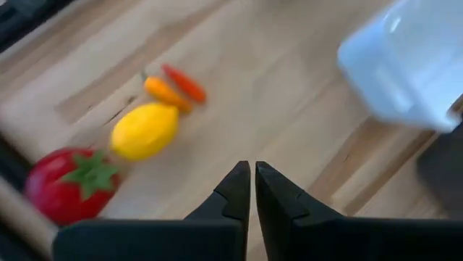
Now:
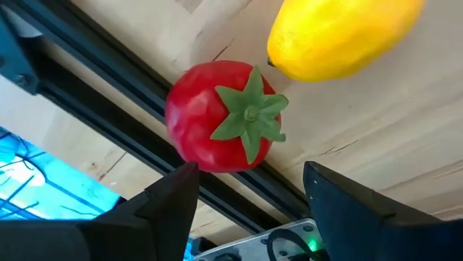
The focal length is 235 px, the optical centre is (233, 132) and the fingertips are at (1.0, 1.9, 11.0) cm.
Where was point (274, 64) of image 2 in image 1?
[111, 149]
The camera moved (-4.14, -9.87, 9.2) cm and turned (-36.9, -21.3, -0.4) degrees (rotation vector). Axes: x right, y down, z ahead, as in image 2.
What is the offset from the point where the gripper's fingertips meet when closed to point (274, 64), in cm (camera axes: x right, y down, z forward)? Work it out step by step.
Same point in image 1: (111, 149)
Lens distortion: small
Corrected for the turn = (111, 149) rotated by (36.9, 21.3, 0.4) degrees = (199, -13)
Parallax in y = -13 - 64 = -77 px
Pixels from centre = -13 - 132 = -145 px
Depth = (focal length * move down - pixels from centre * move ahead) / parallax = (235 * (-9.87) - (-145) * 9.2) / (-77) = (-2319.45 - (-1334)) / (-77) = -985.45 / (-77) = 12.8 cm
Right of the camera = (x - centre x) * depth / focal length = (274 - 233) * 12.8 / 235 = 2.2 cm
Down from the camera = (y - centre y) * depth / focal length = (64 - 132) * 12.8 / 235 = -3.7 cm
From the fingertips = (right, down, depth) - fingertips = (2.2, -3.7, 12.8) - (1.0, 1.9, 11.0) = (1.2, -5.6, 1.8) cm
Is that point where the fingertips would close? no
